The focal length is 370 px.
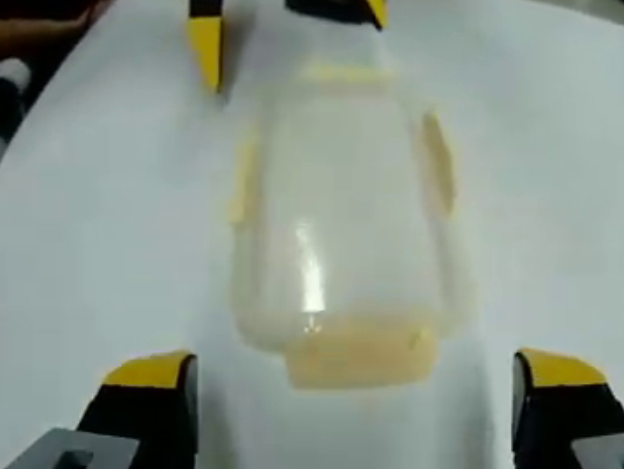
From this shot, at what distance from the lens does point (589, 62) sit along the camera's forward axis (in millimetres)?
295

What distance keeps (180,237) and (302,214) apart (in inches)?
2.62

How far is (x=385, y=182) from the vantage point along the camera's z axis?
0.679 ft

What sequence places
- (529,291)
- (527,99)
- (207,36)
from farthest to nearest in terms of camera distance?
(527,99), (207,36), (529,291)

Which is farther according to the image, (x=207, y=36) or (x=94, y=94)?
(x=94, y=94)

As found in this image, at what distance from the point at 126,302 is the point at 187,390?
0.097 m

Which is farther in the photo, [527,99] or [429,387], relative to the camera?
[527,99]

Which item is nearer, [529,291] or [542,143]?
[529,291]

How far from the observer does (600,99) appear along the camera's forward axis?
259 millimetres

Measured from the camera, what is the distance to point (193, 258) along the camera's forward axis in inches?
7.26

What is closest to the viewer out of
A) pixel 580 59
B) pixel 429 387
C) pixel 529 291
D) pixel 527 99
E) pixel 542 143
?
pixel 429 387

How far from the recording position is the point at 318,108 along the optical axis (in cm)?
23.9

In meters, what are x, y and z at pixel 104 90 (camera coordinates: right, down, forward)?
(-0.175, -0.110, 0.257)

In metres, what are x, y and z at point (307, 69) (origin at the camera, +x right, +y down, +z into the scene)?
(-0.005, -0.124, 0.264)

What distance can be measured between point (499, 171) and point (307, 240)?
12.9 centimetres

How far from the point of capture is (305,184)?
8.15 inches

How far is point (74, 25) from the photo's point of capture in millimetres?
532

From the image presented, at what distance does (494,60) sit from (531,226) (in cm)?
18.0

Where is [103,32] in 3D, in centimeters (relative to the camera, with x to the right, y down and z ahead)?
(-23.3, -20.4, 31.3)

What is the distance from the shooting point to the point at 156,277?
17.9cm

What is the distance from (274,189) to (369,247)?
6.2 centimetres

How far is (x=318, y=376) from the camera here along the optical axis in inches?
6.10

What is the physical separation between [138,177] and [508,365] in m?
0.229
